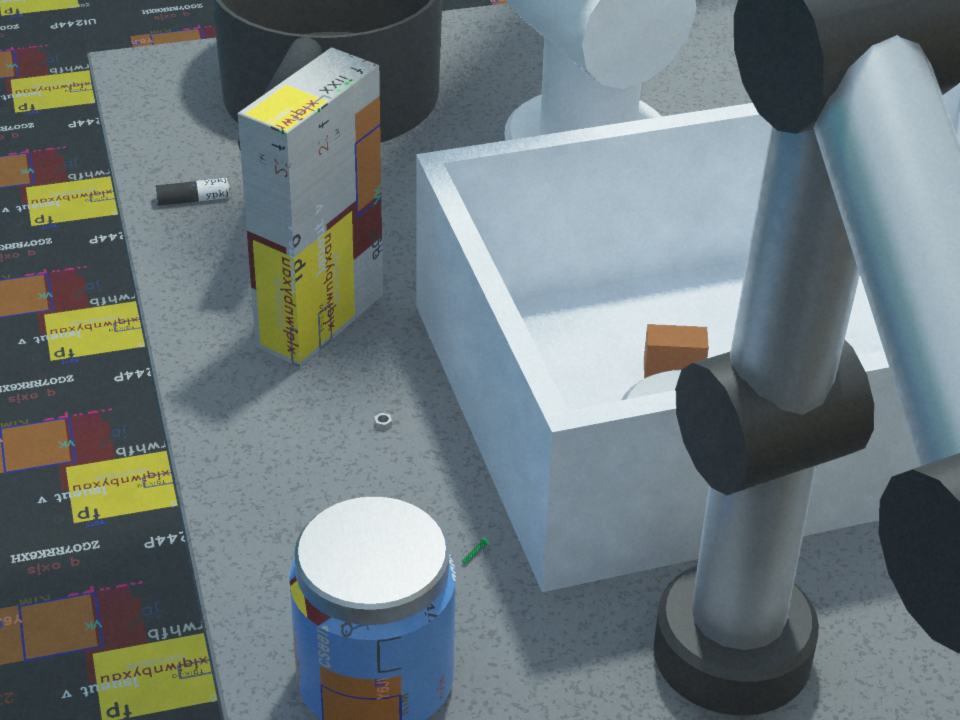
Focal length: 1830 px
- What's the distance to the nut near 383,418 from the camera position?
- 111.1 cm
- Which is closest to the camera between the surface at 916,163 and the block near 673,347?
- the surface at 916,163
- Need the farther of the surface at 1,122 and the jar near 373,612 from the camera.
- the surface at 1,122
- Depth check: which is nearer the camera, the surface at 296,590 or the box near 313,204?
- the surface at 296,590
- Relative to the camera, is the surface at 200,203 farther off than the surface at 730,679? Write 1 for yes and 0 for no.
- 1
